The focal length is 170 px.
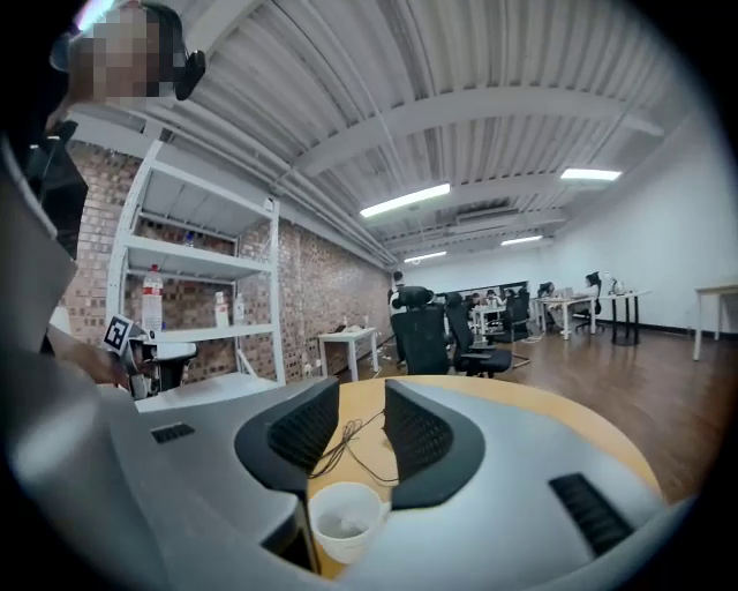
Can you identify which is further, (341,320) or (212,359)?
(341,320)

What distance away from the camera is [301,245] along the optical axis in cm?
231.0

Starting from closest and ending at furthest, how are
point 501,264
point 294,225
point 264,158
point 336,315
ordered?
point 264,158 → point 294,225 → point 336,315 → point 501,264

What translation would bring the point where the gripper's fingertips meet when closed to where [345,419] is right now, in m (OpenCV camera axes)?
(-0.060, 0.328, 0.357)

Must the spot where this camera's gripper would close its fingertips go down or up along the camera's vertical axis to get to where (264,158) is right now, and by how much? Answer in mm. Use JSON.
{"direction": "up", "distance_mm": 1575}

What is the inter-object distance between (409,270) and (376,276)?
3.365ft

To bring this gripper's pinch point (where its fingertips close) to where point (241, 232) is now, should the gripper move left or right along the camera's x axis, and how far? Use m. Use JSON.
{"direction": "left", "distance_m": 1.108}

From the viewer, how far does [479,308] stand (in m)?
3.498

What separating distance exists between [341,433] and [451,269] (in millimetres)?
4831

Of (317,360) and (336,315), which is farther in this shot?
(336,315)

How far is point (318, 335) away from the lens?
2.464 m

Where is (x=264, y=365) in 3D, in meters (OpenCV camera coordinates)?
(-1.118, 0.771, 1.665)

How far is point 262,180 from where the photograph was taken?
172.9cm

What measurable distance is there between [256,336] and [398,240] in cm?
387.2

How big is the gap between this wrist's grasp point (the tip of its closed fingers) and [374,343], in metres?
2.851

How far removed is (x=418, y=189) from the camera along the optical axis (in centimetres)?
176.4

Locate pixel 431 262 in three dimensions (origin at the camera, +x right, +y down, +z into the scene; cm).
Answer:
(181.3, -89.8, 471.0)

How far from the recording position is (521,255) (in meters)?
3.676

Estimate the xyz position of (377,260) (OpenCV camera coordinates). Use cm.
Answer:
(28.6, -96.2, 484.8)

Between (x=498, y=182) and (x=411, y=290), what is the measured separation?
2549 mm

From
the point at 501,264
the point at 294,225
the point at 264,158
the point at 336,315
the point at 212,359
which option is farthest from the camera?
the point at 501,264

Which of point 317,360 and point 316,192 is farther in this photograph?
point 317,360

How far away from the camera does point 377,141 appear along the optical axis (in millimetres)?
1341

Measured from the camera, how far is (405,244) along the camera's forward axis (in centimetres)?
444.1

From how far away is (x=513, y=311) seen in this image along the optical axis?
84.09 inches

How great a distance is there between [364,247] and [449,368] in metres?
3.424

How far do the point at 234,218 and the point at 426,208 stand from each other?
9.019ft
